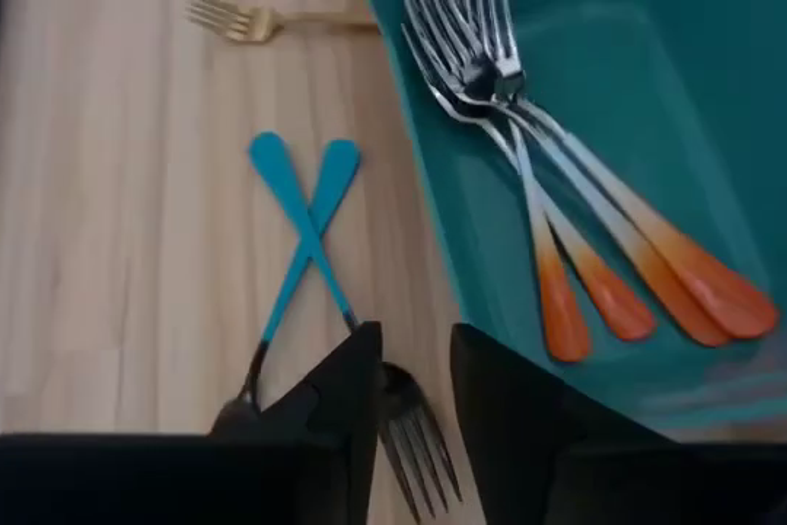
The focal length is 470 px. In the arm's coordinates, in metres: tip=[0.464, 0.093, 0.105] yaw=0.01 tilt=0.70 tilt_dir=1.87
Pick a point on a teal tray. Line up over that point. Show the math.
Teal tray: pixel (692, 86)
Spot straight below the gripper: (461, 384)
Error right in the image ≈ 0.114 m
Error up in the image ≈ 0.131 m
Image right, in the arm's axes = (cos(yaw), sin(yaw)) = (cos(0.01), sin(0.01)) = (1.000, 0.010)
Image up, in the arm's axes = (-sin(yaw), cos(yaw)) = (-0.010, 1.000)
Move = error right × image right + error up × image up = 0.114 × (1.000, 0.010) + 0.131 × (-0.010, 1.000) = (0.113, 0.132) m
Goal = tip + move = (0.464, 0.093) + (0.113, 0.132) = (0.577, 0.225) m
Length of the move = √(0.113² + 0.132²) = 0.174 m
Lined up to begin with (within 0.02 m)? 0.174 ≥ 0.02, so no
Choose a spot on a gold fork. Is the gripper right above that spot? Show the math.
Gold fork: pixel (247, 24)
Spot straight below the gripper: (461, 384)
Error right in the image ≈ -0.117 m
Error up in the image ≈ 0.214 m
Image right, in the arm's axes = (cos(yaw), sin(yaw)) = (cos(0.01), sin(0.01)) = (1.000, 0.010)
Image up, in the arm's axes = (-sin(yaw), cos(yaw)) = (-0.010, 1.000)
Move = error right × image right + error up × image up = -0.117 × (1.000, 0.010) + 0.214 × (-0.010, 1.000) = (-0.119, 0.213) m
Goal = tip + move = (0.464, 0.093) + (-0.119, 0.213) = (0.345, 0.306) m
Length of the move = √((-0.119)² + 0.213²) = 0.244 m
Lined up (within 0.02 m)? 0.244 ≥ 0.02, so no
